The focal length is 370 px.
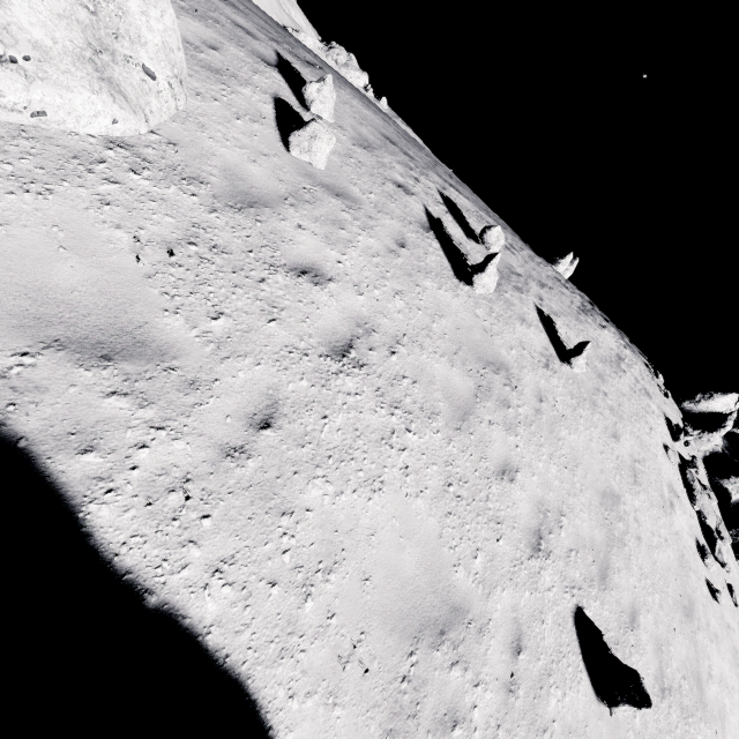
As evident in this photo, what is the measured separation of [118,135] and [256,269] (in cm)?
189

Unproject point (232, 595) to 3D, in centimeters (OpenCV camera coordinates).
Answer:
(-104, 171, 280)

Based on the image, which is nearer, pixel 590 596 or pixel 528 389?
pixel 590 596

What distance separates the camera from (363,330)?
16.2ft

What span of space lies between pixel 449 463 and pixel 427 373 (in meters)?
1.32

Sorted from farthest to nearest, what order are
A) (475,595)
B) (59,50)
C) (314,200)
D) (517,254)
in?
(517,254), (314,200), (475,595), (59,50)

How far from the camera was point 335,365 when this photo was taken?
4.38 m

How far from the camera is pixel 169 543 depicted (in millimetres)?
2666

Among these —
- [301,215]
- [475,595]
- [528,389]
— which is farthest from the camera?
[528,389]

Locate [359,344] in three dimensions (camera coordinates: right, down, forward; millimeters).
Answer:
(-127, -322, 4785)

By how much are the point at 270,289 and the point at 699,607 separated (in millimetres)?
12994

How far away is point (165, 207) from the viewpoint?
3.83m

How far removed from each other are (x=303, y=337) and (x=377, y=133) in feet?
22.2

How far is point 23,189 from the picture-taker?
3.05 meters

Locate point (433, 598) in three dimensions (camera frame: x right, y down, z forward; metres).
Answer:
(0.69, 2.46, 3.96)

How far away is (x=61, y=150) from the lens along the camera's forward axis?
340 cm

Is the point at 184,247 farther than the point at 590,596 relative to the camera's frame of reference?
No

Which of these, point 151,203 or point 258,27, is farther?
point 258,27

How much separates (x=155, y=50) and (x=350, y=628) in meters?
6.50

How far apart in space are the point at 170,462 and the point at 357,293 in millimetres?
3228

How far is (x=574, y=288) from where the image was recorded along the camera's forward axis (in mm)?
17500

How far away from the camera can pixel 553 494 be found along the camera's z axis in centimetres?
633

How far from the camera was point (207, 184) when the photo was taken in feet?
14.2
